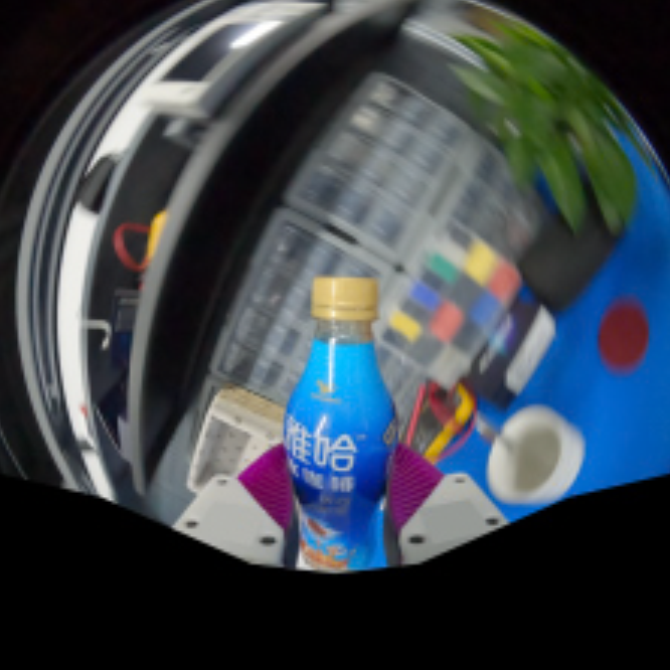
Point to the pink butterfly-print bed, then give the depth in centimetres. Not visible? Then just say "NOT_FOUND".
NOT_FOUND
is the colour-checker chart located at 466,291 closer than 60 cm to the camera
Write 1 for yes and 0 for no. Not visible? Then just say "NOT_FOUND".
1.
